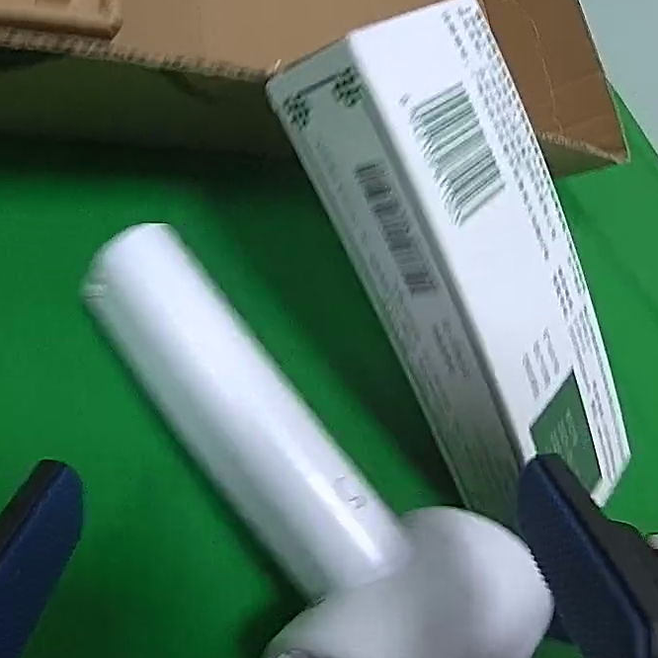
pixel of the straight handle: x=298, y=479
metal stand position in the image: no metal stand in view
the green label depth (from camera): 18.6 centimetres
